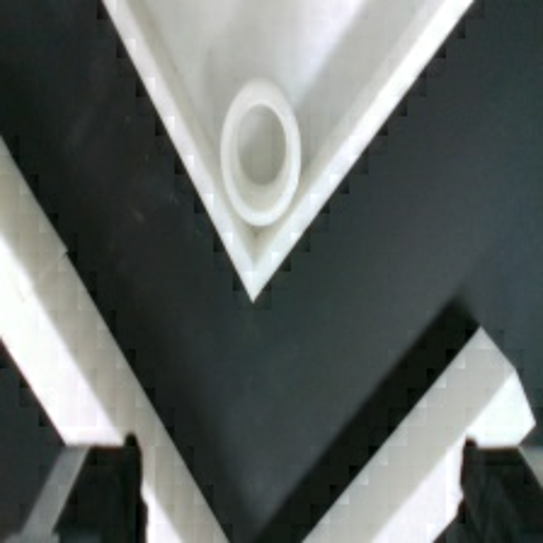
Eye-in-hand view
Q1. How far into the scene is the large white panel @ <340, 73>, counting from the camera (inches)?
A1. 6.9 inches

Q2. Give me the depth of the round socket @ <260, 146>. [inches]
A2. 6.9 inches

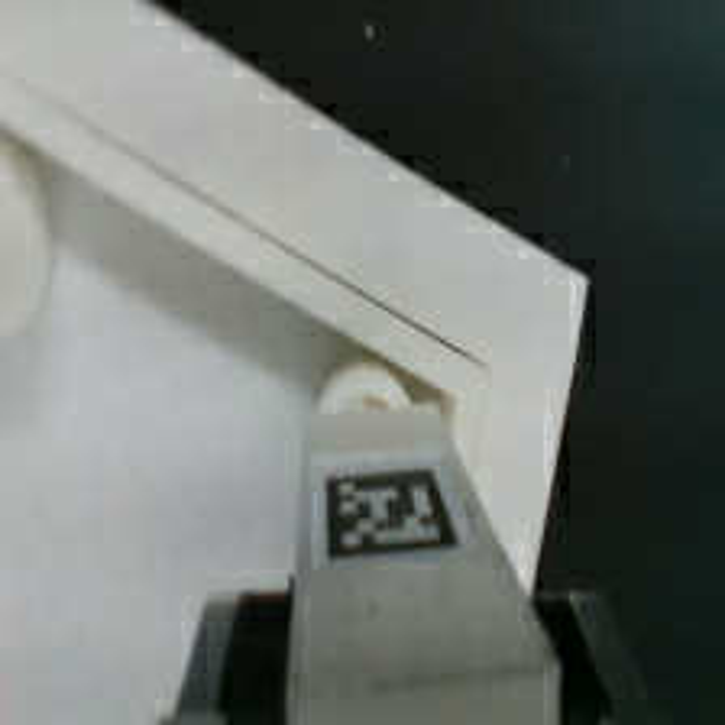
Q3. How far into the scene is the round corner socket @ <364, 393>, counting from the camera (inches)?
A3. 5.2 inches

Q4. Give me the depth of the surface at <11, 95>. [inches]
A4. 4.9 inches

